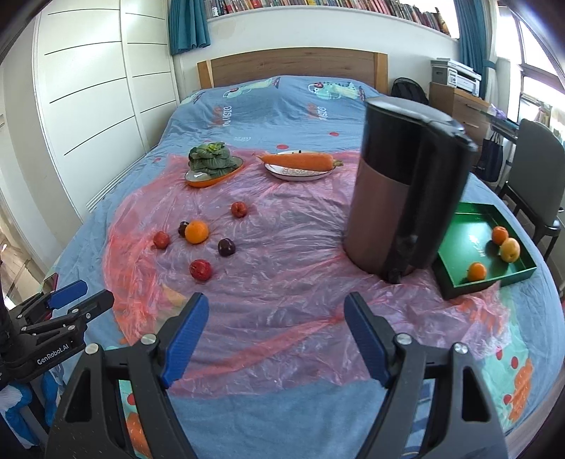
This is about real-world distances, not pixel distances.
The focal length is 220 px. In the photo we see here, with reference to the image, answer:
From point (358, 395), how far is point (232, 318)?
0.605 feet

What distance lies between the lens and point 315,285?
11.40 inches

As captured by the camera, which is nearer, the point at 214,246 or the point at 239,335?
the point at 239,335

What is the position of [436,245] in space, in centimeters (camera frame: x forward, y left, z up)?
(17.2, -15.8, -0.9)

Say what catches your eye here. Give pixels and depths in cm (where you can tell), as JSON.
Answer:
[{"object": "green rectangular tray", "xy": [459, 247], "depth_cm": 30.7}, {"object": "orange dish", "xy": [211, 178], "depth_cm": 54.5}, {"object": "white plate", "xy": [296, 173]}, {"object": "red apple-like fruit", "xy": [200, 270], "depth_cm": 31.3}, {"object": "yellowish fruit", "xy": [510, 250]}, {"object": "tall copper-and-black kettle", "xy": [399, 197], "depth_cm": 21.8}]

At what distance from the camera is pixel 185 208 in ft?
1.513

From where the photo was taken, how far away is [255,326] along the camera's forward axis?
10.10 inches

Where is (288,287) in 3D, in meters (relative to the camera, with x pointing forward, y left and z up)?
(0.294, -0.017, -0.070)

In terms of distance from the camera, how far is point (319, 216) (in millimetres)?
395

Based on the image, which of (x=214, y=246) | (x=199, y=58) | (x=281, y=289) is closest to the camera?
(x=281, y=289)

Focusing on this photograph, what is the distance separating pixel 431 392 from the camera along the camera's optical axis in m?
0.153

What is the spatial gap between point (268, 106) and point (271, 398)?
121.6 cm

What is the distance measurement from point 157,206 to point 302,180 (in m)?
0.357

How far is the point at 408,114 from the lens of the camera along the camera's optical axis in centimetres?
15.9

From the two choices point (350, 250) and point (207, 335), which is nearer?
point (207, 335)

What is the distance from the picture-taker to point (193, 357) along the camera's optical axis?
0.742 ft

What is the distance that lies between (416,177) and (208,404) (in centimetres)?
33.4

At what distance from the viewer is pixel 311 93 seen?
106.8 centimetres
